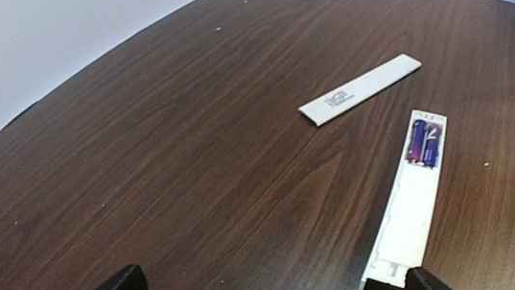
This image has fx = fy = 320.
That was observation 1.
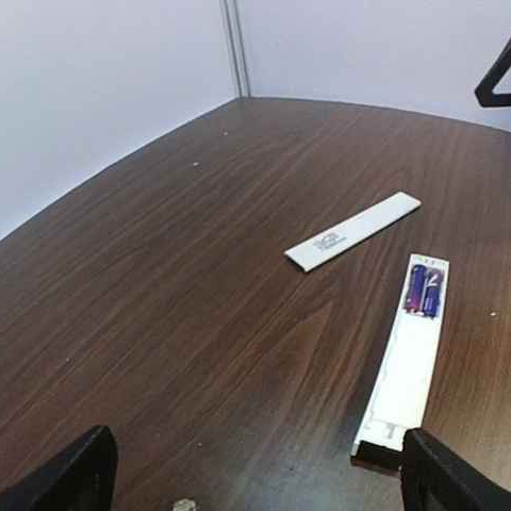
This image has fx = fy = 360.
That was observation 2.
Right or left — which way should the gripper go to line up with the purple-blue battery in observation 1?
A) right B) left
A

